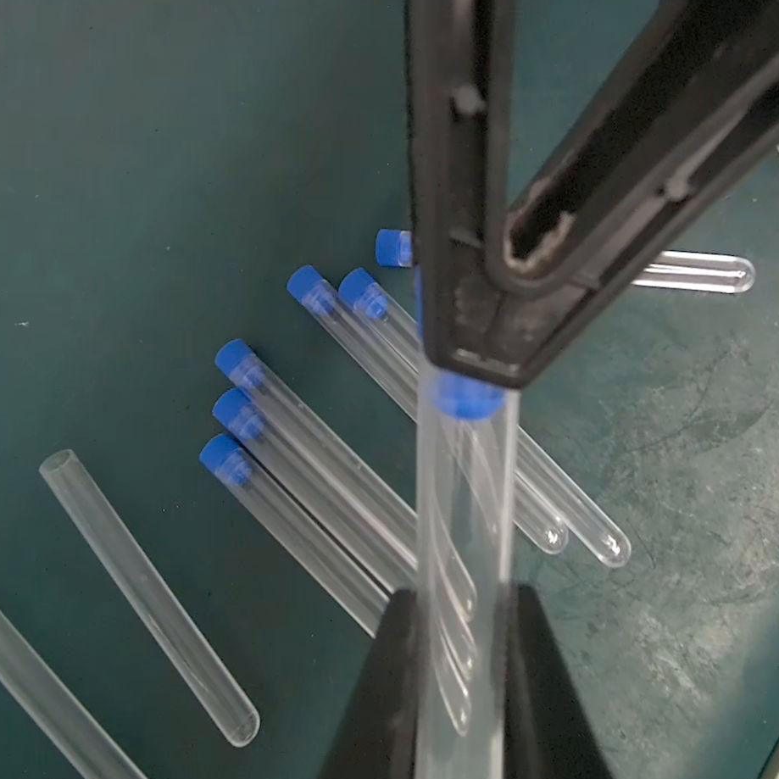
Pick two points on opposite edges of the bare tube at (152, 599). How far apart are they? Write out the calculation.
Real size ~ 15.2 cm
Opposite edges: (51, 456), (251, 739)
Apparent size = sqrt((251 - 51)**2 + (739 - 456)**2) = 347 px
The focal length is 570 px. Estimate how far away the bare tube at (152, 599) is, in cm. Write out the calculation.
Distance = focal length * real size / apparent size = 570 * 15.2 / 347 = 25.0 cm
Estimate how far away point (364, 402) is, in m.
0.250
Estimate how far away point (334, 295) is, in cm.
25.8
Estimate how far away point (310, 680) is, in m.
0.234
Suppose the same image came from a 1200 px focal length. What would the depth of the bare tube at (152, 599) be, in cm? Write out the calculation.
Distance = focal length * real size / apparent size = 1200 * 15.2 / 347 = 52.6 cm
